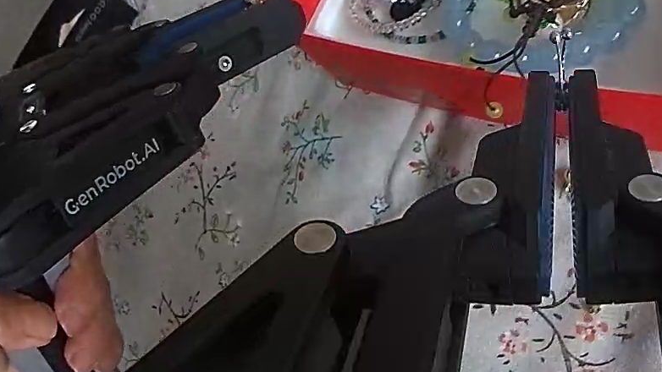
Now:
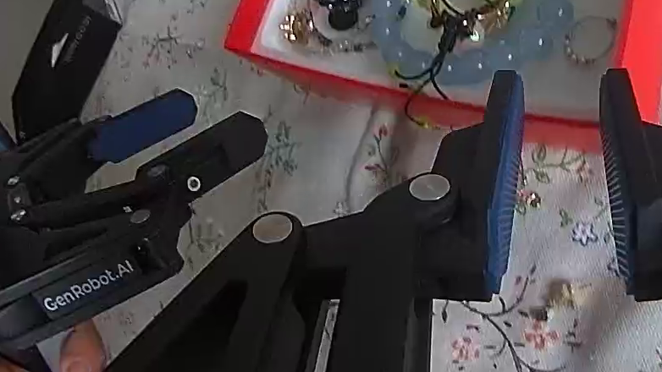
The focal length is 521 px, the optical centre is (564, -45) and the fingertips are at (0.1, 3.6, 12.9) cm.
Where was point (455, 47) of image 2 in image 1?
[535, 34]
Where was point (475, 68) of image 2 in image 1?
[551, 59]
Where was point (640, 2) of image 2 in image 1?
out of view
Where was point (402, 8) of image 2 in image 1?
[472, 3]
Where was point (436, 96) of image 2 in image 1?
[518, 78]
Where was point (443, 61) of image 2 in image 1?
[525, 45]
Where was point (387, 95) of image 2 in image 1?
[467, 76]
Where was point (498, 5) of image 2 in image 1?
out of view
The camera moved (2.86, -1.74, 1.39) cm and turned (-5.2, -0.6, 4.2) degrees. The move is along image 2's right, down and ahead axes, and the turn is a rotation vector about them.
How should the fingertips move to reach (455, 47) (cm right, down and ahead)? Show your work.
Same point in image 1: (535, 34)
Lens distortion: small
Without the rotation = (535, 34) rotated by (5.2, 0.6, -4.2) degrees = (545, -12)
Parallax in x = 545 - 455 = 90 px
Pixels from centre = 545 - 564 = -19 px
Depth = (focal length * move right - pixels from centre * move ahead) / parallax = (521 * 2.86 - (-19) * 1.39) / 90 = (1490.06 - (-26.41)) / 90 = 1516.47 / 90 = 16.8 cm
Right of the camera = (x - centre x) * depth / focal length = (455 - 564) * 16.8 / 521 = -3.5 cm
Down from the camera = (y - centre y) * depth / focal length = (47 - (-45)) * 16.8 / 521 = 3.0 cm
Offset = (right, down, depth) - fingertips = (-3.5, 3.0, 16.8) - (0.1, 3.6, 12.9) = (-3.6, -0.6, 3.9) cm
If I closed now, would that point be between the fingertips? no
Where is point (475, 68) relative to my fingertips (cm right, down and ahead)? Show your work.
Same point in image 1: (551, 59)
Lens distortion: small
Without the rotation = (551, 59) rotated by (5.2, 0.6, -4.2) degrees = (562, 11)
Parallax in x = 562 - 475 = 87 px
Pixels from centre = 562 - 564 = -2 px
Depth = (focal length * move right - pixels from centre * move ahead) / parallax = (521 * 2.86 - (-2) * 1.39) / 87 = (1490.06 - (-2.78)) / 87 = 1492.84 / 87 = 17.2 cm
Right of the camera = (x - centre x) * depth / focal length = (475 - 564) * 17.2 / 521 = -2.9 cm
Down from the camera = (y - centre y) * depth / focal length = (68 - (-45)) * 17.2 / 521 = 3.7 cm
Offset = (right, down, depth) - fingertips = (-2.9, 3.7, 17.2) - (0.1, 3.6, 12.9) = (-3.0, 0.1, 4.3) cm
If I closed now, would that point be between the fingertips? no
